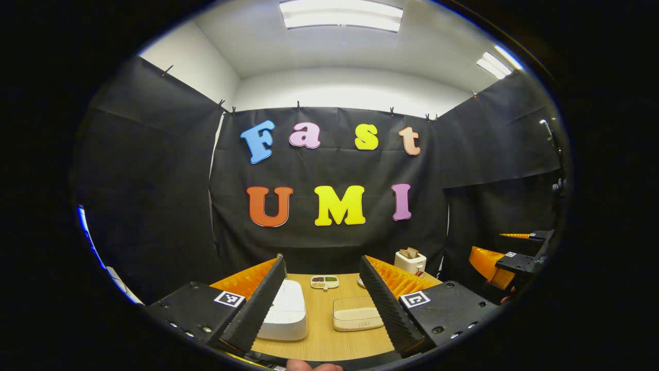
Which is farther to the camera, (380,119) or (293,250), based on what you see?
(380,119)

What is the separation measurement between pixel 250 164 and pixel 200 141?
43.5cm

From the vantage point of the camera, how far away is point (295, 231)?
1023mm

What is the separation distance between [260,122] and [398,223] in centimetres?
132.9

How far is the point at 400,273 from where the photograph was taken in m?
0.106

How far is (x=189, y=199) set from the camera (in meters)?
0.741

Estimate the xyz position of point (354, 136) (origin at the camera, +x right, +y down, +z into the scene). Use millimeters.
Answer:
(192, -432, 1154)

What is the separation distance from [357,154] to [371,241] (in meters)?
0.697

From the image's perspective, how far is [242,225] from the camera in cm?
97.1

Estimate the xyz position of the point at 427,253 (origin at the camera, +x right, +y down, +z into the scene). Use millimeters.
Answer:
(735, 553, 985)

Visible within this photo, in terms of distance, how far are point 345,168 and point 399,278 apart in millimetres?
1054

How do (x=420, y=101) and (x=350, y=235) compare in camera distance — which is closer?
(x=350, y=235)

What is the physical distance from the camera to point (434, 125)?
113.1 cm

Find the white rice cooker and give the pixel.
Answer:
(285, 313)

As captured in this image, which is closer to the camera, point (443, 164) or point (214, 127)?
point (214, 127)

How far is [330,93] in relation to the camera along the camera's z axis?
151.0cm

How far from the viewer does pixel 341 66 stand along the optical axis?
1.608 meters

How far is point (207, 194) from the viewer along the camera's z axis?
0.911m
